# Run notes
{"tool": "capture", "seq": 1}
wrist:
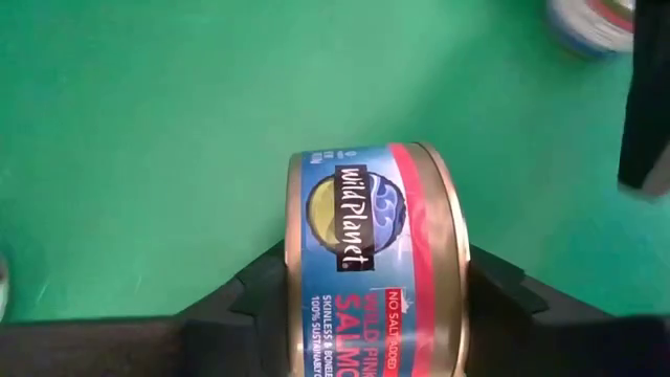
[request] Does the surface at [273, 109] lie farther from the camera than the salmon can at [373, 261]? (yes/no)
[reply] yes
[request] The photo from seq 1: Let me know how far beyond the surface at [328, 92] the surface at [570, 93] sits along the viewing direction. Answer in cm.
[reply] approx. 4.0 centimeters
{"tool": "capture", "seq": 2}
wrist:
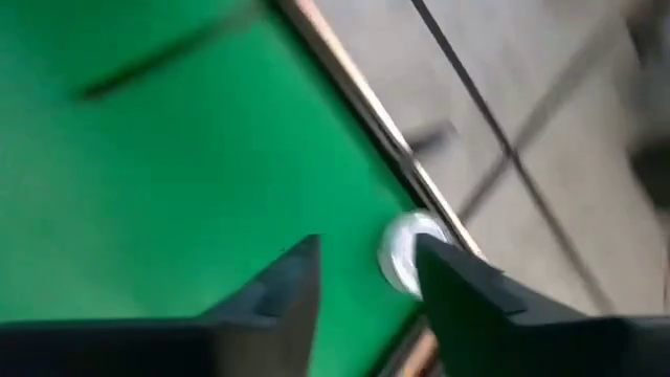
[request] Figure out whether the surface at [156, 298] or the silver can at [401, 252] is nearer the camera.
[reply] the surface at [156, 298]
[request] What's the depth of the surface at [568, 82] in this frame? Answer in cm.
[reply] approx. 202.2 centimeters
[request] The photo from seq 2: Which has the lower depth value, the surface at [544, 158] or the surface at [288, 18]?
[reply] the surface at [288, 18]
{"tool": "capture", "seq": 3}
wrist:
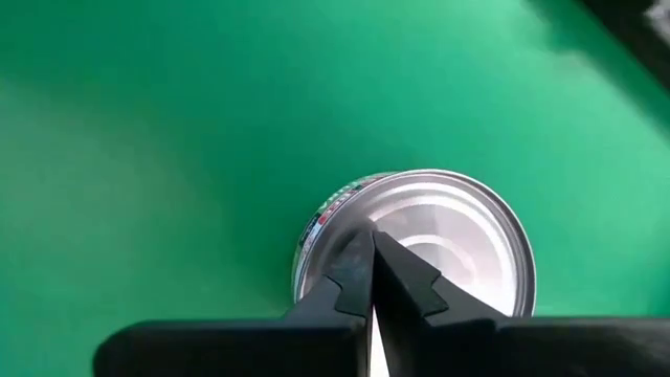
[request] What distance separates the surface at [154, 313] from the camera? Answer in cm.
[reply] approx. 11.1 centimeters
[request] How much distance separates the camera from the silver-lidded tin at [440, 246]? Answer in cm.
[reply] approx. 12.2 centimeters
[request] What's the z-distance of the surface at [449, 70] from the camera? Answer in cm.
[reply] approx. 12.6 centimeters
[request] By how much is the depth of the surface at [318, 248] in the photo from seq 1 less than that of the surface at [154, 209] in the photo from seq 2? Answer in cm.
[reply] 20.2 centimeters
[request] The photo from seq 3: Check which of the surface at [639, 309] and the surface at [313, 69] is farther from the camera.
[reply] the surface at [639, 309]
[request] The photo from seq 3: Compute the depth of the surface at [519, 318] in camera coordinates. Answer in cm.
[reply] approx. 3.6 centimeters
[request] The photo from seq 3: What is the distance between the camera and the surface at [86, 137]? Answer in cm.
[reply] approx. 10.1 centimeters
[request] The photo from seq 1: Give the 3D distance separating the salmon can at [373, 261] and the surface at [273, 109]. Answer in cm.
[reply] approx. 13.0 centimeters
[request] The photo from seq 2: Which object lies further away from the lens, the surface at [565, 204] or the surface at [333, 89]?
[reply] the surface at [565, 204]
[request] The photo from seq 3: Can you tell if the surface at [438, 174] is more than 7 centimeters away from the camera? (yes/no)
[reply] yes
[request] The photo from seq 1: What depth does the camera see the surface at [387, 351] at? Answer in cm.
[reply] approx. 7.7 centimeters
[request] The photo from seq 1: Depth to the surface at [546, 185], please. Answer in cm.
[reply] approx. 20.8 centimeters
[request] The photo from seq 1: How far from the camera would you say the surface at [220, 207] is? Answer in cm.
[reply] approx. 16.5 centimeters
